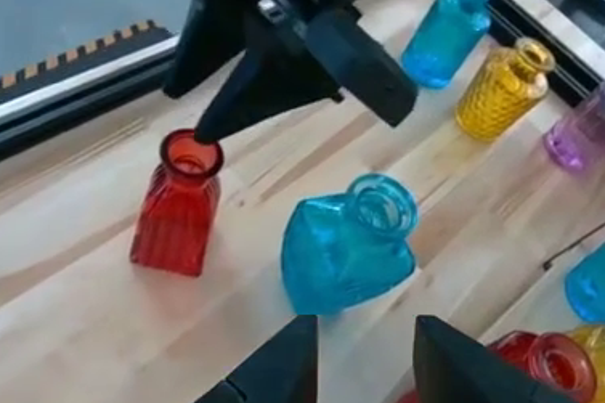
### If I stand where the camera is, which way do I move my hand to go from the red vase seen at (x=177, y=204) to the cyan vase seen at (x=349, y=244), right or left?
right

### Should a gripper that must stay clear of the cyan vase seen at (x=349, y=244) avoid moving left from the red vase seen at (x=177, y=204), as seen by the camera?
no

